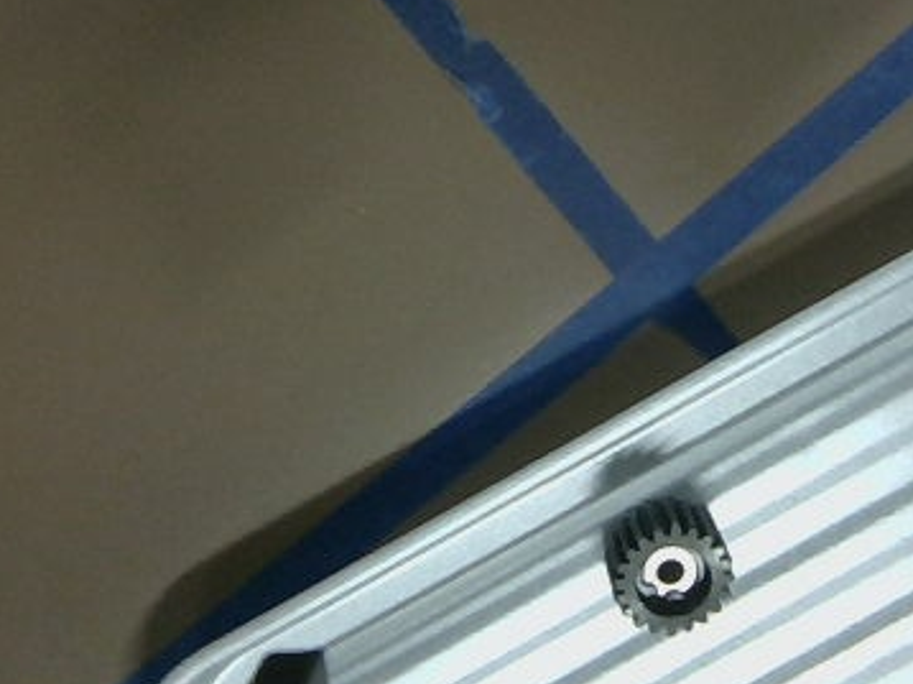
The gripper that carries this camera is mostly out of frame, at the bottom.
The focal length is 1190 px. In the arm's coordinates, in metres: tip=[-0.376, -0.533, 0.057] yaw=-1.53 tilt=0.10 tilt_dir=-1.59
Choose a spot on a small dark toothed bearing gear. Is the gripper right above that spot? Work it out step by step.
Small dark toothed bearing gear: at (666, 550)
Going straight down, the gripper lands at: (636, 543)
Offset right in the image ≈ 0.006 m
Offset up in the image ≈ -0.002 m
Image right, in the arm's axes = (cos(yaw), sin(yaw)) = (cos(-1.53), sin(-1.53)) = (0.041, -0.999)
Image up, in the arm's axes = (-sin(yaw), cos(yaw)) = (0.999, 0.041)
Move = offset right * image right + offset up * image up = 0.006 * (0.041, -0.999) + (-0.002) * (0.999, 0.041) = (-0.002, -0.006) m
Goal = tip + move = (-0.376, -0.533) + (-0.002, -0.006) = (-0.378, -0.539) m
Length of the move = sqrt((-0.002)^2 + (-0.006)^2) = 0.006 m
Lined up (within 0.02 m)? 0.006 < 0.02, so yes
